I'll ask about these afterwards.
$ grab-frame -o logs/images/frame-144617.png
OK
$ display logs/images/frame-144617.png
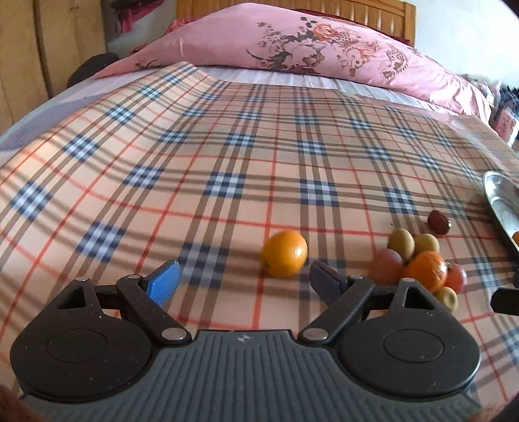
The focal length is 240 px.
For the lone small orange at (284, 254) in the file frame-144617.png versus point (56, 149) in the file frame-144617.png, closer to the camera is the lone small orange at (284, 254) in the file frame-144617.png.
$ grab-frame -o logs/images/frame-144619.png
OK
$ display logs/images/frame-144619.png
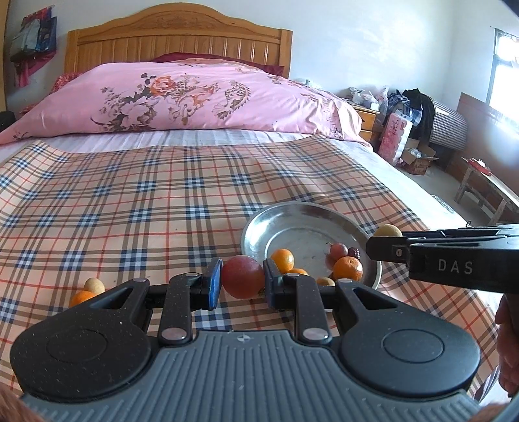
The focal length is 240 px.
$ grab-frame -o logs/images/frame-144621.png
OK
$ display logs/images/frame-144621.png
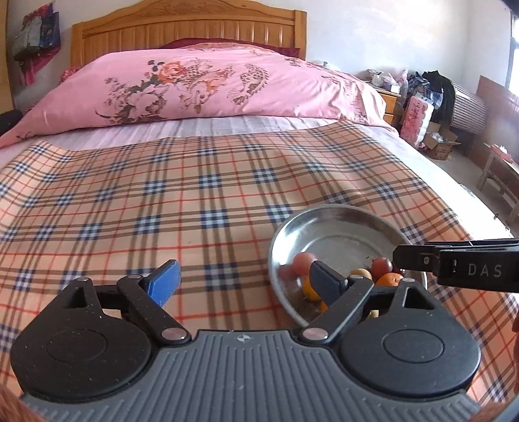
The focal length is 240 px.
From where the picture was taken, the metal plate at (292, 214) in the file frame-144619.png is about 407mm away.
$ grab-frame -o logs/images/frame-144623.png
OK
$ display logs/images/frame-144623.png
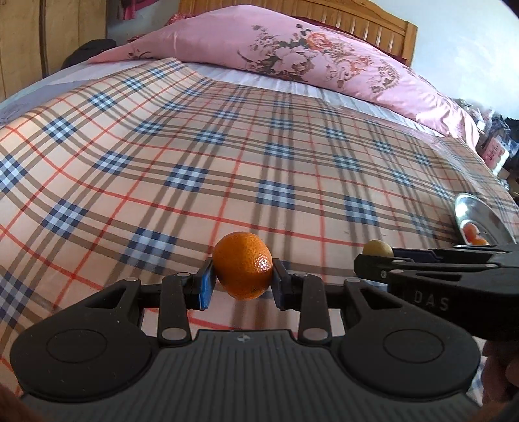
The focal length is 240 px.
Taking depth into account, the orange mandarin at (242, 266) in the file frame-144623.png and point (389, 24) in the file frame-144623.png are 2193mm apart.
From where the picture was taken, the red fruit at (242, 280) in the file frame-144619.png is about 131mm away.
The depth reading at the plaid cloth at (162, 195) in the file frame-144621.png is 389mm.
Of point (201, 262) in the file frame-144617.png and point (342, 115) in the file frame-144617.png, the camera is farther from point (342, 115) in the file frame-144617.png.
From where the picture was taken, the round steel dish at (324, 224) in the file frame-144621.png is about 329mm away.
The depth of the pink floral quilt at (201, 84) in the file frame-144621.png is 706mm.
